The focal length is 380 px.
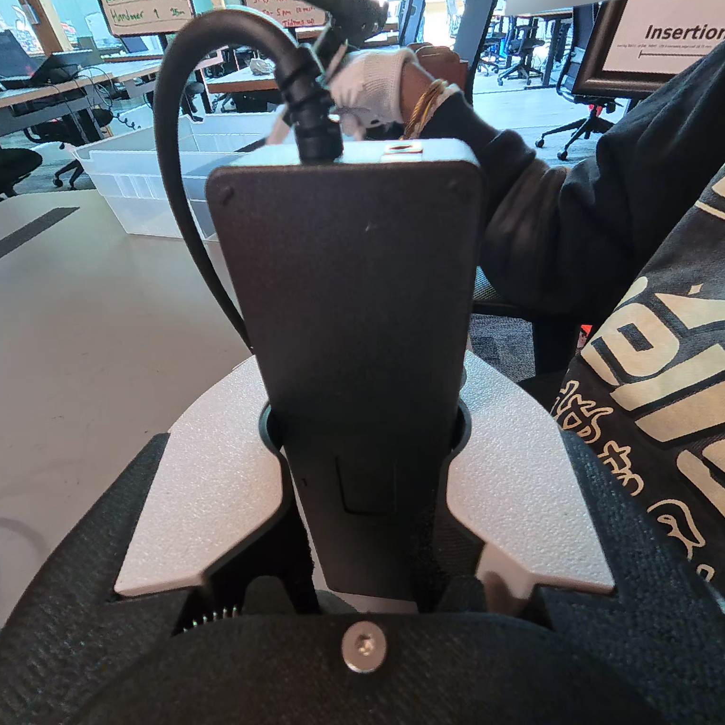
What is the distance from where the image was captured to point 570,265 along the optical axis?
36.4 cm

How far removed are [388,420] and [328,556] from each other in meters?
0.074

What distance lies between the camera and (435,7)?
4323 mm

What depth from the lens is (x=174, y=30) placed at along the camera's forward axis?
3.992ft

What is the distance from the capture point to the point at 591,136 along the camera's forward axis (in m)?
3.361

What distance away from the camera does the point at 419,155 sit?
6.3 centimetres

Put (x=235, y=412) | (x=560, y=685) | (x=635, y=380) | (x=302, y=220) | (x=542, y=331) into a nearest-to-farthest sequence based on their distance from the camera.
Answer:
(x=560, y=685) < (x=302, y=220) < (x=235, y=412) < (x=635, y=380) < (x=542, y=331)

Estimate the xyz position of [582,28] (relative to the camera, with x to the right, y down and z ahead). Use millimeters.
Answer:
(1577, -2378, 2861)

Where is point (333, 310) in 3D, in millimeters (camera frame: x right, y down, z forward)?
(-6, -10, 77)

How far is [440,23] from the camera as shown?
4.227 m

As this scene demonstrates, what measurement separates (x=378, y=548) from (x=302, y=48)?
0.131 metres

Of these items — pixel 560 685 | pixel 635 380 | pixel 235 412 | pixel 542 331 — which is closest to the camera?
pixel 560 685

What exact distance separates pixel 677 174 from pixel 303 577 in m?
0.362

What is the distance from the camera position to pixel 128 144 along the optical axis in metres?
0.536

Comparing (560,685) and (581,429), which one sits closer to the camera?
(560,685)

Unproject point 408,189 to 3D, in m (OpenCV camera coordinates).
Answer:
(0.007, -0.027, 0.062)

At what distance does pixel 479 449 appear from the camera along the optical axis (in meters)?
0.084

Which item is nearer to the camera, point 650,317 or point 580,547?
point 580,547

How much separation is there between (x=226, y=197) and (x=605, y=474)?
0.089 meters

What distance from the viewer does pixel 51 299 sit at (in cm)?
41.1

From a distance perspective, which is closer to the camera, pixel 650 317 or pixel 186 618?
pixel 186 618

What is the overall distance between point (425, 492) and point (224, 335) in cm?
27.4

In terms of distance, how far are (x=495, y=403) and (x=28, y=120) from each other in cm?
283.2
